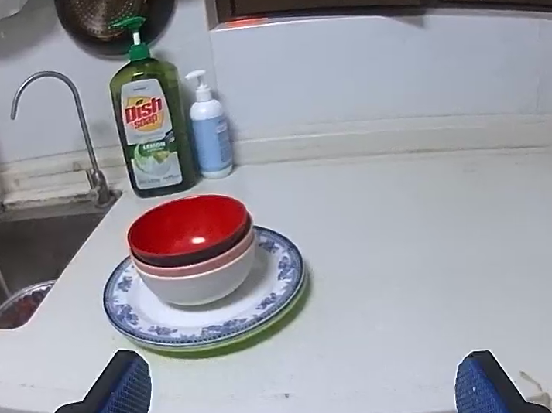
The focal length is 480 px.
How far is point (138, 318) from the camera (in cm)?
42.5
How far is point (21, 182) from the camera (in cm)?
83.0
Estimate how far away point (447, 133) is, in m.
0.77
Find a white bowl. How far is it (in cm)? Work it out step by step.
Location: (194, 290)
Endpoints: (153, 292), (251, 267)
Size in the image = sqrt((251 - 153)**2 + (292 - 267)**2) = 101 px
Actual size ~ 9.4 cm
Depth = focal length * actual size / size in the image = 480 * 9.4 / 101 = 44.7 cm
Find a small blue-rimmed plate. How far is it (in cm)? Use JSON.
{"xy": [138, 314], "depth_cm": 43.2}
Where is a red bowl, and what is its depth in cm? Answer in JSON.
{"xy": [186, 230], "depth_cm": 47.4}
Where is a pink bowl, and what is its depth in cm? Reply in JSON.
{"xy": [241, 247], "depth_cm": 42.1}
